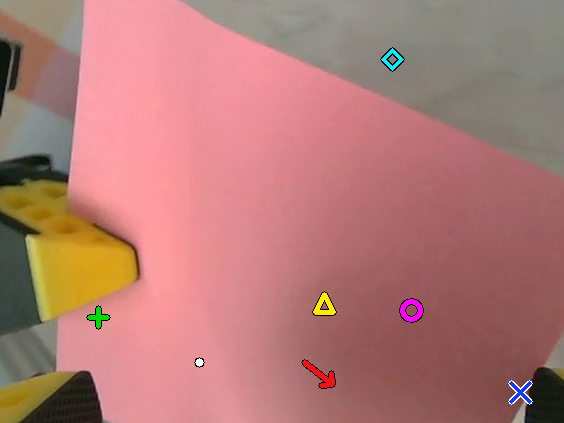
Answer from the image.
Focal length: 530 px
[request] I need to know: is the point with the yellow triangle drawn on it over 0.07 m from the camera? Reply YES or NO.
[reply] YES.
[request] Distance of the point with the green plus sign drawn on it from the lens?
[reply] Looking through the camera, the point with the green plus sign drawn on it is about 0.23 m away.
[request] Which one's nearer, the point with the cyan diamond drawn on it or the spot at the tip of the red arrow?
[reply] Depth-wise, of the point with the cyan diamond drawn on it and the spot at the tip of the red arrow, the nearer is the spot at the tip of the red arrow.
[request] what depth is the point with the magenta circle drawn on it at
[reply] In camera coordinates, the point with the magenta circle drawn on it has a depth of 0.13 m.
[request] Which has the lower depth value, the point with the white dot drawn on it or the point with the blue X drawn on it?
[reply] Of the point with the blue X drawn on it and the point with the white dot drawn on it, the one nearer the lens is the point with the blue X drawn on it.
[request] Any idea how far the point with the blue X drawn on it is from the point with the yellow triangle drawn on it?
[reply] As the crow flies, the point with the blue X drawn on it to the point with the yellow triangle drawn on it is 0.05 m.
